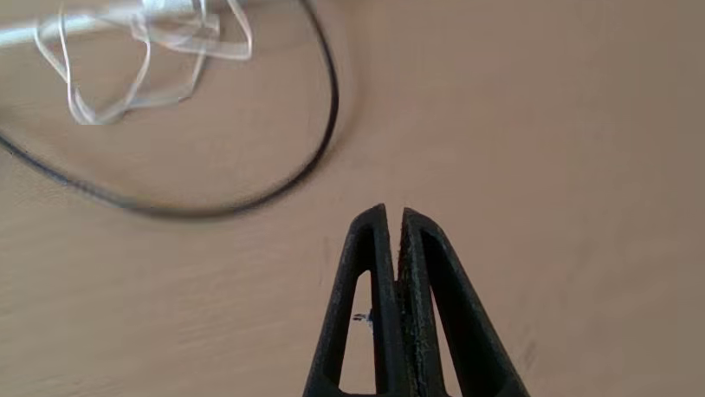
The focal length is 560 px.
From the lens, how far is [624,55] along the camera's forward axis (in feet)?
1.371

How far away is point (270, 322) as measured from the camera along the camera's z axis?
0.307m

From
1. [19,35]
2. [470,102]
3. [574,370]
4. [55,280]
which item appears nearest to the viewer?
[574,370]

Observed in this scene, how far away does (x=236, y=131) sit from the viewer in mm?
392

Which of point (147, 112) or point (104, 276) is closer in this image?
point (104, 276)

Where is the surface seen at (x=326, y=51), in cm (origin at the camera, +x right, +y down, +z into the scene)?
(-2.0, -10.8, 43.3)

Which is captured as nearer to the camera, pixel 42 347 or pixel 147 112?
pixel 42 347

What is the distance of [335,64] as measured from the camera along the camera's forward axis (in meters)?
0.425

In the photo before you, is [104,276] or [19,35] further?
[19,35]

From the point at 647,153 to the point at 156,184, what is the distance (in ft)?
1.036

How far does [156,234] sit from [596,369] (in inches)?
10.29

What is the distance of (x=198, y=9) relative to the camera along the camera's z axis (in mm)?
466

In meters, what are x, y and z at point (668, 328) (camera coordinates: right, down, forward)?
(0.166, 0.068, 0.294)

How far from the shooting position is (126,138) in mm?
392

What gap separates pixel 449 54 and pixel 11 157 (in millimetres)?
318

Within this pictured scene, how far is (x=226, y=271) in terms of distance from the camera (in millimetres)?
328

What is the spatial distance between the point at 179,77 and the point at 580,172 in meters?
0.288

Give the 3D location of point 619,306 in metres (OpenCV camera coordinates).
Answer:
(0.144, 0.058, 0.303)

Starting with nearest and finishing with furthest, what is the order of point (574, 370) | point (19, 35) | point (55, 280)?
point (574, 370), point (55, 280), point (19, 35)

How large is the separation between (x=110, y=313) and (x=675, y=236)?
1.078ft

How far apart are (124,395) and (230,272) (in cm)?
8.7

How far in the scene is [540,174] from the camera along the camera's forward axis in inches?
14.12

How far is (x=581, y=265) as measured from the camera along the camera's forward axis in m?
0.319
